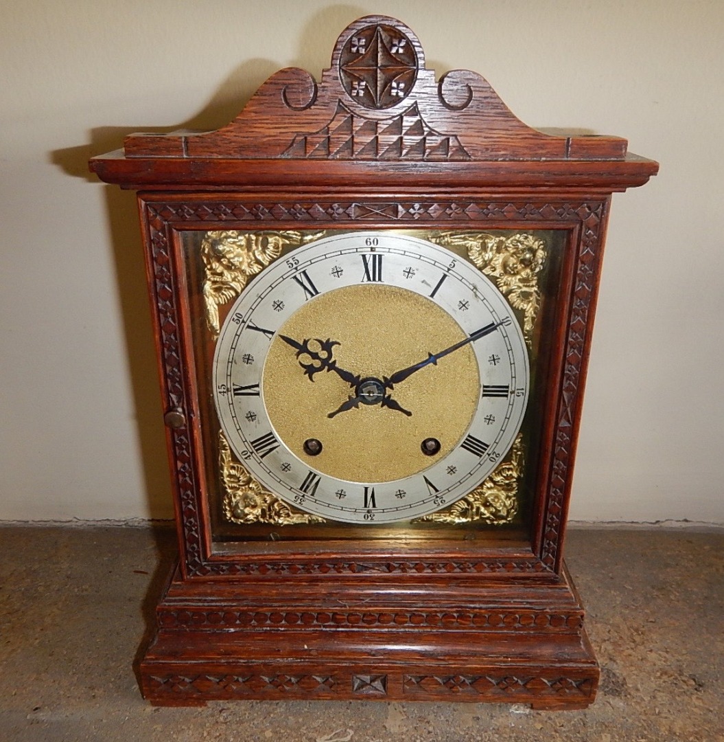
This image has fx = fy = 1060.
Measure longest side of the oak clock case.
37.8cm, roughly.

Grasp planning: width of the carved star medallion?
Close to 4.0cm.

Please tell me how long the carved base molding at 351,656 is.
It's about 26.2cm long.

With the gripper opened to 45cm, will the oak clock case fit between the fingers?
Yes

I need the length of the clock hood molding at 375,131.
Approximately 27.9cm.

